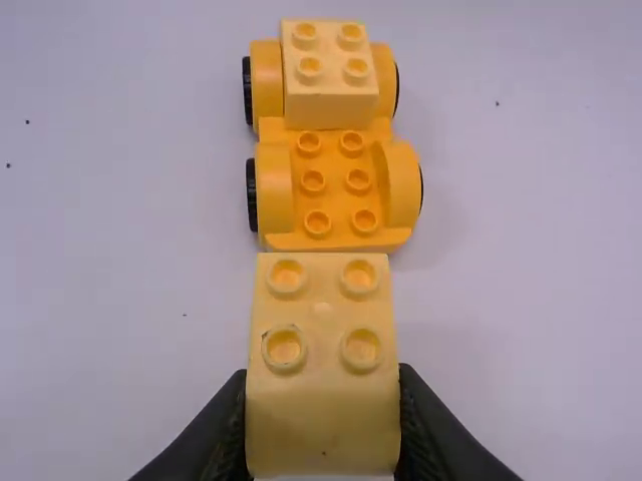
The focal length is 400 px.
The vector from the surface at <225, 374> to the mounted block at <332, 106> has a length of 0.099 m.
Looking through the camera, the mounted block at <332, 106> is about 0.137 m away.
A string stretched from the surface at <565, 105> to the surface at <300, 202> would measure 0.155 m.
